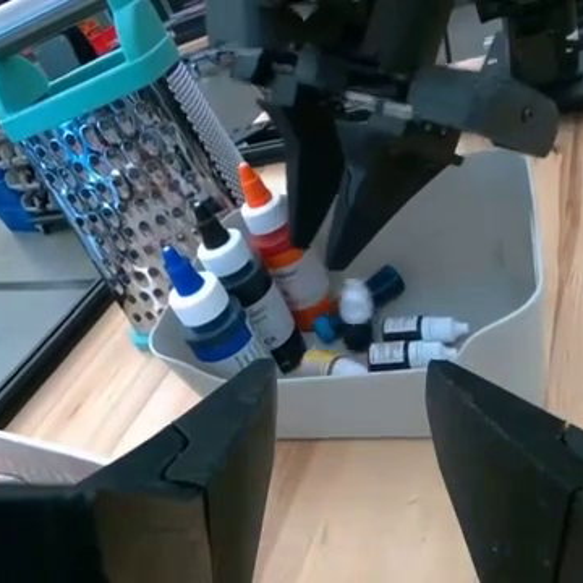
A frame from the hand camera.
Input: Along the approach vector, what's the offset from the TCP to the small bottle at pixel 225,347 in m? Format: JSON
Output: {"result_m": 0.150}
Input: how much do we translate the arm in the plane at right angles to the fingers to target the grater at pixel 117,130
Answer in m. Format: JSON Count right and down as positive.
Output: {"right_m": -0.129, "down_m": -0.042}
Input: Where's the small bottle at pixel 225,347 relative to the claw, left or right? Format: JSON
Output: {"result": "left"}
Input: What is the depth gap between the gripper fingertips and the white cap at pixel 196,308, along the approach direction only in m? Format: JSON
Output: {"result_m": 0.146}
Input: how far forward must the claw go to be level with the grater at pixel 117,130
Answer in m. Format: JSON
Output: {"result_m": 0.245}
Input: Determine if the end effector, advanced 0.08 metres along its pointing direction, would still be short of the grey plastic bin at pixel 459,242. Format: JSON
Output: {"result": true}
Input: Before grasping the white cap at pixel 196,308, should you move the gripper right? Format: JSON
Output: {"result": false}
Input: How far must the arm move sideways so the gripper is aligned with the grey plastic bin at pixel 459,242 in m? Format: JSON Count right as positive.
Output: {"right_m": 0.080}
